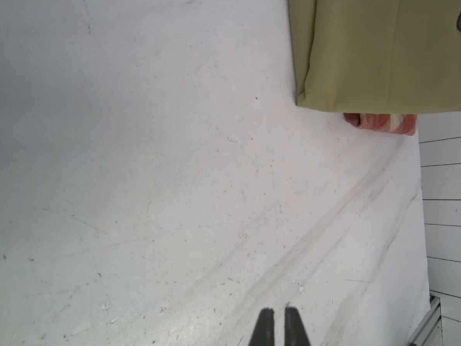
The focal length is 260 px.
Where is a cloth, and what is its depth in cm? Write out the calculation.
Location: (384, 56)
Opposite edges: (291, 26), (456, 26)
Size in pixels = 456 - 291 = 165 px
True size ≈ 18.8 cm
Depth = focal length × true size / size in pixels = 260 × 18.8 / 165 = 29.6 cm
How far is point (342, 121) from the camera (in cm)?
39.4
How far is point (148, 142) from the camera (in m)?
0.19
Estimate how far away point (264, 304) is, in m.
0.26
